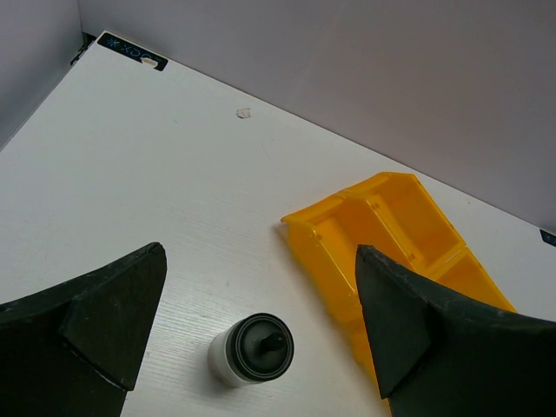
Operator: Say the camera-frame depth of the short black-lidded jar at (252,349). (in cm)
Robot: 31.3 cm.
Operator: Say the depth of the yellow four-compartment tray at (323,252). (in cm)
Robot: 44.1 cm.
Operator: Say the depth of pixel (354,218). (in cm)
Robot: 52.8 cm.
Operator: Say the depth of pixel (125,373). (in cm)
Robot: 11.0 cm.
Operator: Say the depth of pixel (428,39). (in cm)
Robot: 49.0 cm.
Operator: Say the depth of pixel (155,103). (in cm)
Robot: 53.9 cm.
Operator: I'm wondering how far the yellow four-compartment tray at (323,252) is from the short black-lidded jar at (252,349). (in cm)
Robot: 17.1 cm.
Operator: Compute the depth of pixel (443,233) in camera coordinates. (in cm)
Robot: 54.9 cm.
